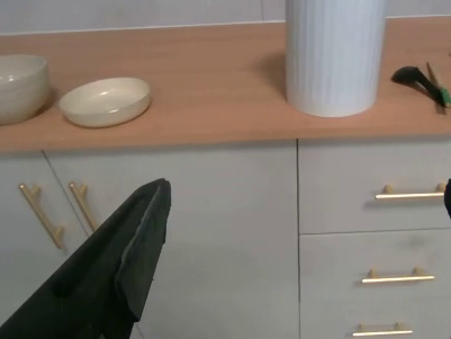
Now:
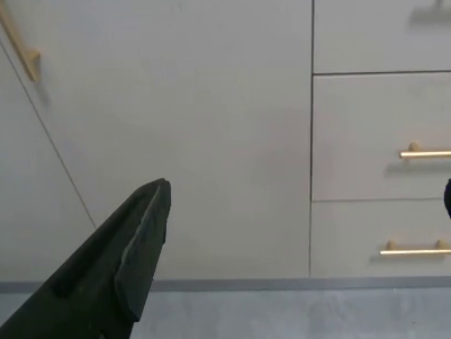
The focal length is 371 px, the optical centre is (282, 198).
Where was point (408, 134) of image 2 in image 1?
[367, 263]
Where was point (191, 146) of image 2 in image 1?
[208, 272]
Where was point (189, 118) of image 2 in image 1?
[208, 257]
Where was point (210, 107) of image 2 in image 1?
[224, 251]
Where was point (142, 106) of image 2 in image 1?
[174, 251]
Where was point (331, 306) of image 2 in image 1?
out of view
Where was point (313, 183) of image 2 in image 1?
[299, 291]
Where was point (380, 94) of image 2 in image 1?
[345, 244]
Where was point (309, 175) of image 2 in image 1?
[296, 287]
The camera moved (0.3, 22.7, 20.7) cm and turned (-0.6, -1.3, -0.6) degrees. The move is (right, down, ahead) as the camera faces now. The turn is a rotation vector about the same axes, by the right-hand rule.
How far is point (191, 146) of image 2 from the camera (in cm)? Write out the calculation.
In image 1: (208, 272)
Lens distortion: small
Without the rotation = (208, 272) rotated by (0.6, 1.3, 0.6) degrees = (216, 267)
Disparity in y = 267 - 146 = 121 px
Pixels from centre = 267 - 198 = 69 px
Depth = (focal length * move down - pixels from centre * move ahead) / disparity = (371 * 22.7 - 69 * 20.7) / 121 = (8421.7 - 1428.3) / 121 = 6993.4 / 121 = 57.8 cm
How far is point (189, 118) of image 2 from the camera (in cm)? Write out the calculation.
In image 1: (208, 257)
Lens distortion: small
Without the rotation = (208, 257) rotated by (0.6, 1.3, 0.6) degrees = (216, 252)
Disparity in y = 252 - 118 = 134 px
Pixels from centre = 252 - 198 = 54 px
Depth = (focal length * move down - pixels from centre * move ahead) / disparity = (371 * 22.7 - 54 * 20.7) / 134 = (8421.7 - 1117.8) / 134 = 7303.9 / 134 = 54.5 cm
